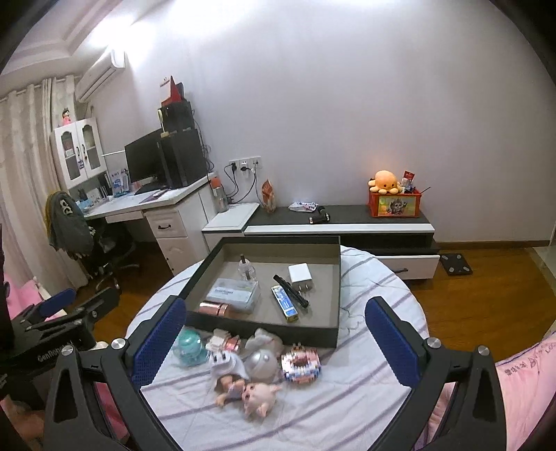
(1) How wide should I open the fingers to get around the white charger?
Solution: ~0.04 metres.
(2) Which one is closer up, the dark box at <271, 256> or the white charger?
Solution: The white charger.
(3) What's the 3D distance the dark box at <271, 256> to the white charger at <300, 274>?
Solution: ~0.12 metres.
